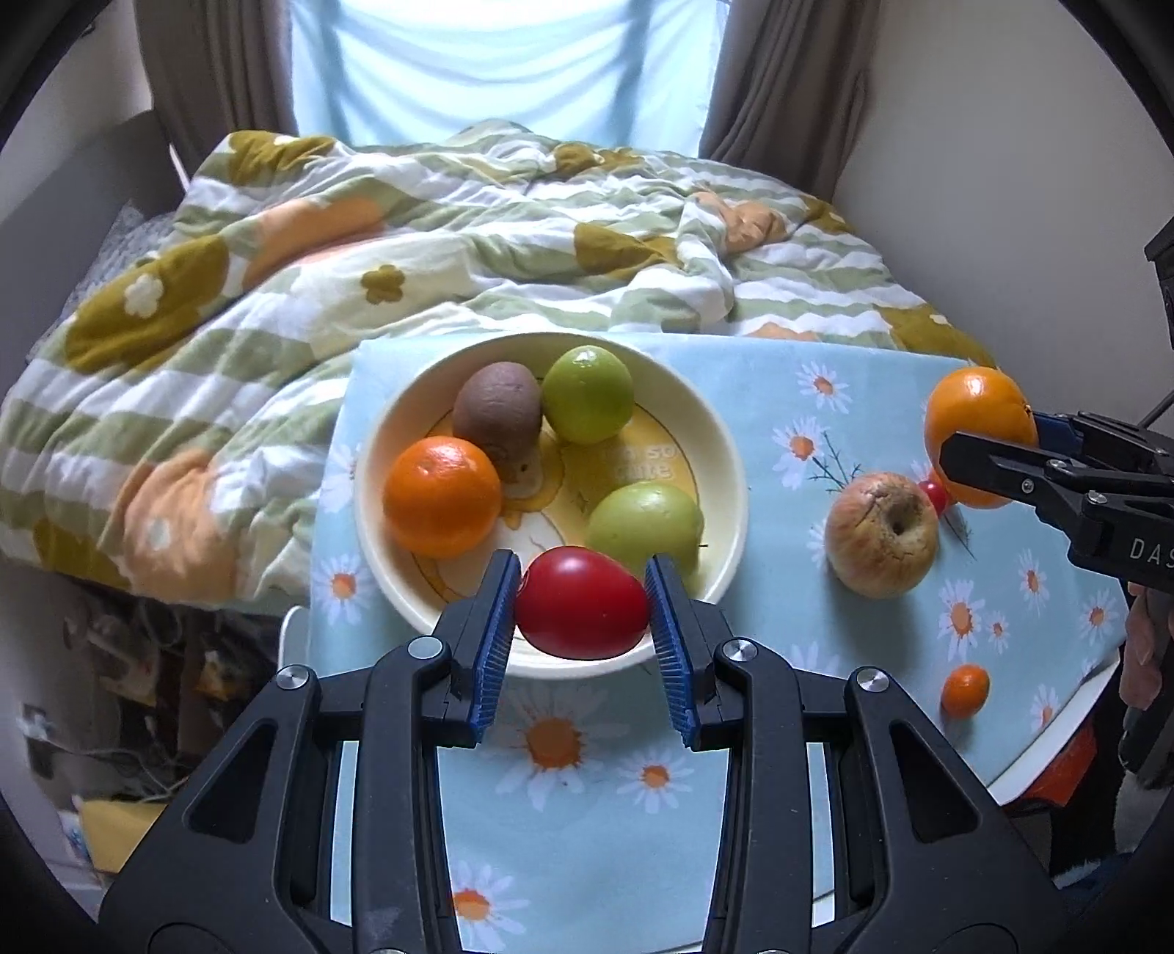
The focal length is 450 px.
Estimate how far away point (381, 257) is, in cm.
57.8
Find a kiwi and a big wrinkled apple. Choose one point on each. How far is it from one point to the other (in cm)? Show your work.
Kiwi: at (497, 412), depth ≈ 22.7 cm
Big wrinkled apple: at (881, 534), depth ≈ 19.4 cm
Gap in the image plane ≈ 20.7 cm
Depth gap = 22.7 − 19.4 = 3.3 cm
Straight-line distance = √(gap in the image plane² + depth gap²) = √(20.7² + 3.3²) = 21.0 cm
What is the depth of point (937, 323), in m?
0.576
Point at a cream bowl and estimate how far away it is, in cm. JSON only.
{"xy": [716, 441], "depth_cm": 24.4}
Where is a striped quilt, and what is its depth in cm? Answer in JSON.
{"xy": [478, 243], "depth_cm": 62.6}
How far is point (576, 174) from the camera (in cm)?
91.0
